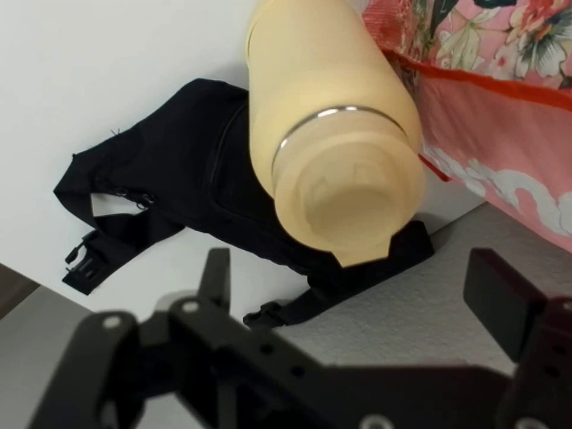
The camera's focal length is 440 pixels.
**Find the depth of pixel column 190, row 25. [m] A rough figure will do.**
0.36 m

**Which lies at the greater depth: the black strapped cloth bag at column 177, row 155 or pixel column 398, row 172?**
the black strapped cloth bag at column 177, row 155

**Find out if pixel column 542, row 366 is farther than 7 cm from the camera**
yes

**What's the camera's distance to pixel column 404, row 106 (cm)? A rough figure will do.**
21 cm

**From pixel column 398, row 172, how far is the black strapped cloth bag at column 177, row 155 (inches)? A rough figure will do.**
10 in

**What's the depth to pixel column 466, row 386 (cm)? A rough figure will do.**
9 cm

